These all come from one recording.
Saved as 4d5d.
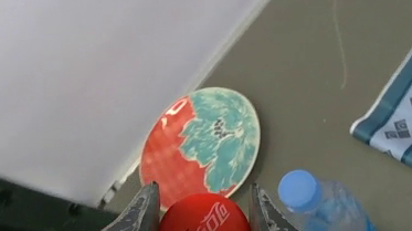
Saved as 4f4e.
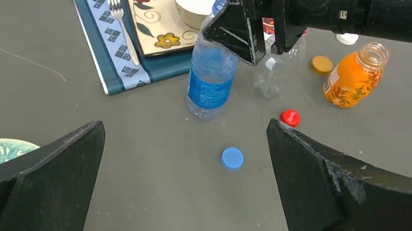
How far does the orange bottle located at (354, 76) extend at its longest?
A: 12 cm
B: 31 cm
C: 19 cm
A
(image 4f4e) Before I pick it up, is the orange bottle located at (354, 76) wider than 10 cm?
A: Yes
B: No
B
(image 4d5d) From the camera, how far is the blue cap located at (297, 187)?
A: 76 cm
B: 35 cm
B
